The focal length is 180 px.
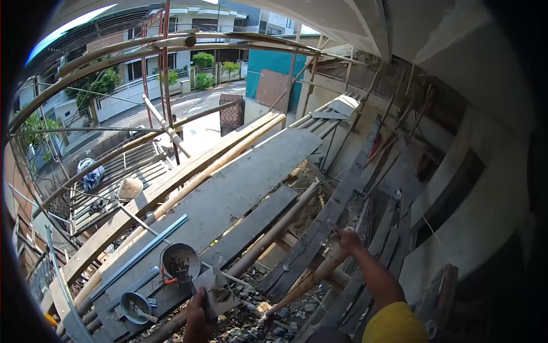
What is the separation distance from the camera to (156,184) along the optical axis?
0.974 meters

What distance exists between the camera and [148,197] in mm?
895

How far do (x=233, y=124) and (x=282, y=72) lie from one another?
279.4 centimetres

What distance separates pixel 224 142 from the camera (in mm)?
1340

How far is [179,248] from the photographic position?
0.719 m

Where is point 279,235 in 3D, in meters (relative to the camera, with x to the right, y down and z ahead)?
(0.031, 0.339, 0.898)

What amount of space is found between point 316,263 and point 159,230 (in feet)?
2.817

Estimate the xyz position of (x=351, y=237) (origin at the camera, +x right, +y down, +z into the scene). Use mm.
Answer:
(260, 219, 522)

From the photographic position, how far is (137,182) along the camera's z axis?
63.38 inches

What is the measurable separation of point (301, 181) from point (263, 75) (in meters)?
3.907

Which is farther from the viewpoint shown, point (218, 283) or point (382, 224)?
point (382, 224)

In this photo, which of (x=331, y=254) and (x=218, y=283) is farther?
(x=331, y=254)

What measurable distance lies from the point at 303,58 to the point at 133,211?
499.7cm

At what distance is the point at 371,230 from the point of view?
3.008 m

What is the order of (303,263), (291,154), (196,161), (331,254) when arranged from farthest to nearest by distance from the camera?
(291,154)
(196,161)
(303,263)
(331,254)

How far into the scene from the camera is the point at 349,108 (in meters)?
2.483

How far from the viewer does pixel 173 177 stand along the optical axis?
103.1 centimetres

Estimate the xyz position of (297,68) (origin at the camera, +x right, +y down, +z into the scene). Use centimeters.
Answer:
(66.4, -300.7, 443.9)

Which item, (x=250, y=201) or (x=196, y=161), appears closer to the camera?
(x=250, y=201)

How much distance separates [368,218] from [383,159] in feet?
4.724

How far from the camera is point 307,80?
157.30 inches

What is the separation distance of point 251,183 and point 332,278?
0.734 m

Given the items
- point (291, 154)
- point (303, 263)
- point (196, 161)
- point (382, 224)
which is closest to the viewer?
point (303, 263)
